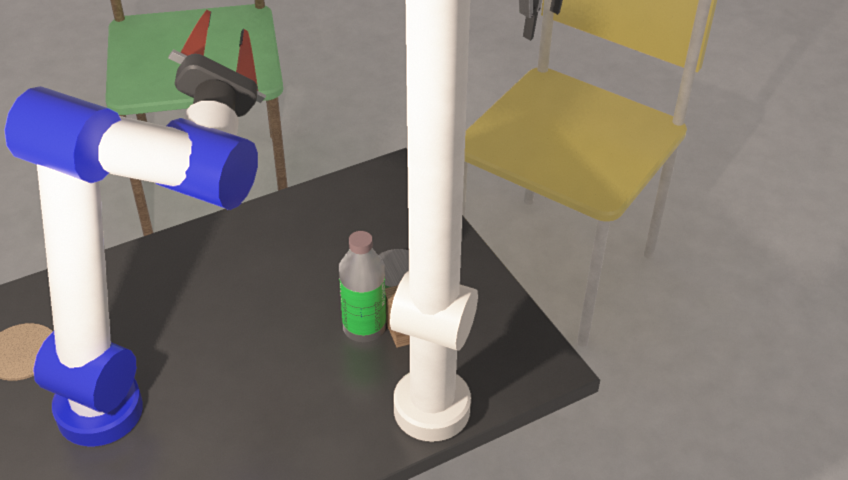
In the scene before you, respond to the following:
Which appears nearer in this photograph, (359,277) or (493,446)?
(359,277)

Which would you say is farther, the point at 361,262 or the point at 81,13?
the point at 81,13

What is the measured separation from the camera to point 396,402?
4.458ft

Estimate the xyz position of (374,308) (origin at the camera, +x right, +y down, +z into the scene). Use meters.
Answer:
(-0.067, 0.092, 1.431)

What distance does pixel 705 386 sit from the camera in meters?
2.59

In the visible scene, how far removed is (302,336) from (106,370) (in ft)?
0.96

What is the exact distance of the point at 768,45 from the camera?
3.65 m

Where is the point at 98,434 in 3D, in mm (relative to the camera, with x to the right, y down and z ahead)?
(-406, 242, 1327)

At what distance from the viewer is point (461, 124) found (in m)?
1.03

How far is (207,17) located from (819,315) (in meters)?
1.98

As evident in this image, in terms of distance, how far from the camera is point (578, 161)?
2483 millimetres

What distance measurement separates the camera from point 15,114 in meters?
1.12

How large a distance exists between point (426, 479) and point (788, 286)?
3.737ft

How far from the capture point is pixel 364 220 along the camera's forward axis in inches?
64.91

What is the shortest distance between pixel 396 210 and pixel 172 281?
1.179ft

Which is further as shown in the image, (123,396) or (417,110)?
(123,396)

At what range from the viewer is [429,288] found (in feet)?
3.88
